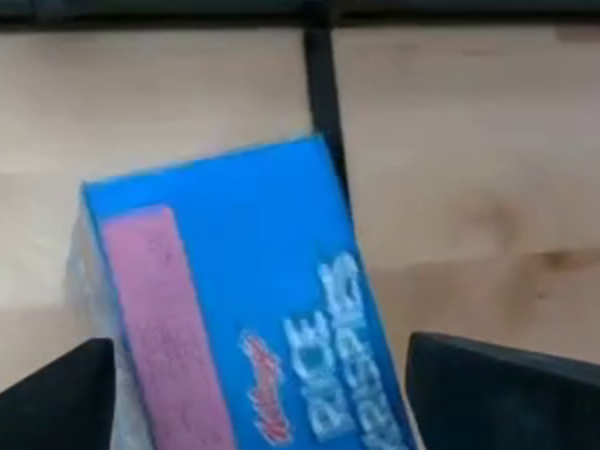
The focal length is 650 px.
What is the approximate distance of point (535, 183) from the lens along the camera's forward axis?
0.912ft

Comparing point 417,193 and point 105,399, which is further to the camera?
point 417,193

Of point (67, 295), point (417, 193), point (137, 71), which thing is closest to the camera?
point (67, 295)

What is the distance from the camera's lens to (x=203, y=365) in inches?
3.70

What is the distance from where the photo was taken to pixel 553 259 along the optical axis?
27.3 cm

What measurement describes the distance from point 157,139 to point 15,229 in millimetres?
59

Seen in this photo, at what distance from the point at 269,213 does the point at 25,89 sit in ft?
0.491

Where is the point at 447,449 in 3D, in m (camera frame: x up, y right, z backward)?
(-0.032, 0.021, -0.096)

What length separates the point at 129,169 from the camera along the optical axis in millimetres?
221

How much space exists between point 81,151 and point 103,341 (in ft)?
0.439

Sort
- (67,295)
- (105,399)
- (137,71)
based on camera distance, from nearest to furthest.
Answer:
(105,399) → (67,295) → (137,71)

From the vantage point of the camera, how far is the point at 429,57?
0.273m

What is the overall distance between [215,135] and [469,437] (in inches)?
6.57

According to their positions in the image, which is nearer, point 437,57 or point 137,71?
point 137,71

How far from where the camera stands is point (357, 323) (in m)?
0.103

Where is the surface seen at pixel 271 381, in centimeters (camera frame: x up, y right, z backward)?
(-2.3, -0.5, -9.6)

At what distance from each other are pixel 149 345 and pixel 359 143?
175 millimetres

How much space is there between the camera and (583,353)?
268mm

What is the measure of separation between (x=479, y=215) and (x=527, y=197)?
0.078 ft

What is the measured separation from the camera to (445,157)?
26.6 cm

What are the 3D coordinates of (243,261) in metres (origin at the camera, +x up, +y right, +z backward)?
(-0.006, -0.009, -0.100)

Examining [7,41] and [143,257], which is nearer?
[143,257]

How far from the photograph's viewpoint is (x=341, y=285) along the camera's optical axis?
104mm
